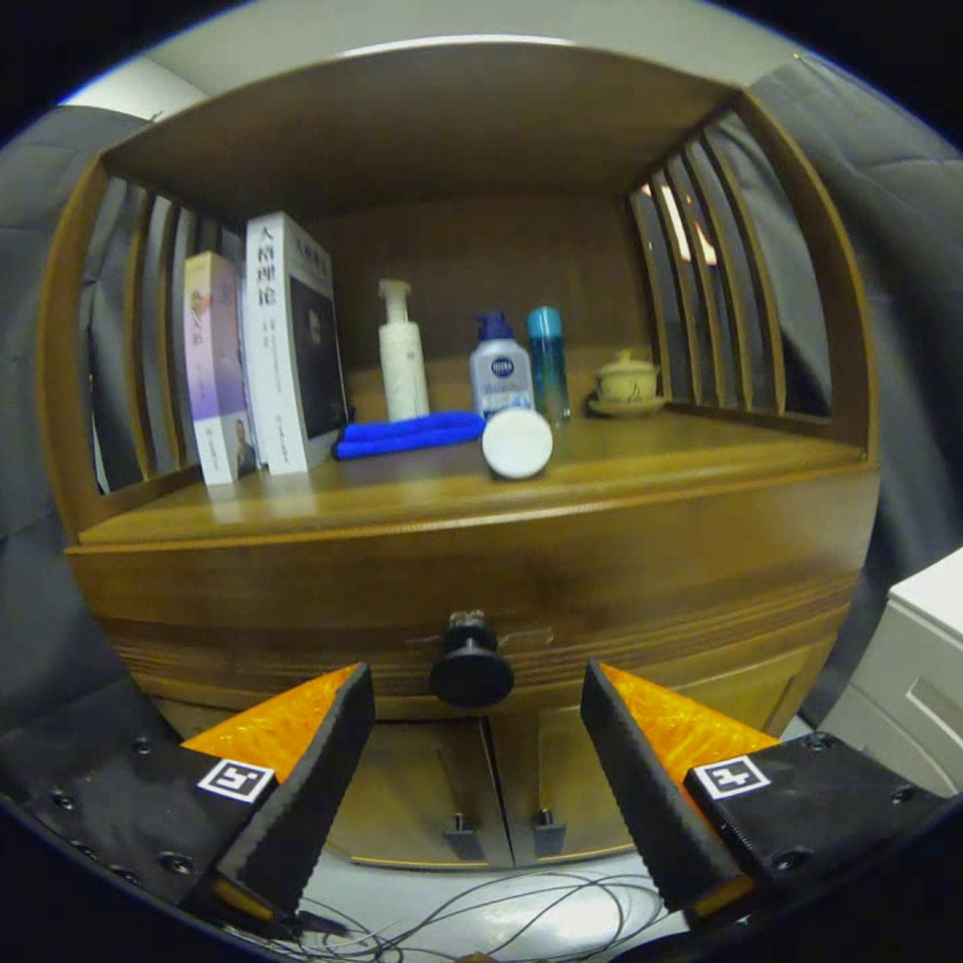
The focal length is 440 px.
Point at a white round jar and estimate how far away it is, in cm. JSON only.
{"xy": [516, 443], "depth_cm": 22.5}
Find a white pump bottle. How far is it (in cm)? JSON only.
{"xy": [401, 355], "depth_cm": 41.4}
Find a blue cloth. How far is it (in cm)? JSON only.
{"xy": [409, 434], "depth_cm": 38.0}
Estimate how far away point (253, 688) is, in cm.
22.8
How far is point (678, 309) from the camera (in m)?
0.423
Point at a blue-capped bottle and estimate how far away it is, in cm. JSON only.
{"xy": [502, 375], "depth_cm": 41.8}
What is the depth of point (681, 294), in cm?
41.0
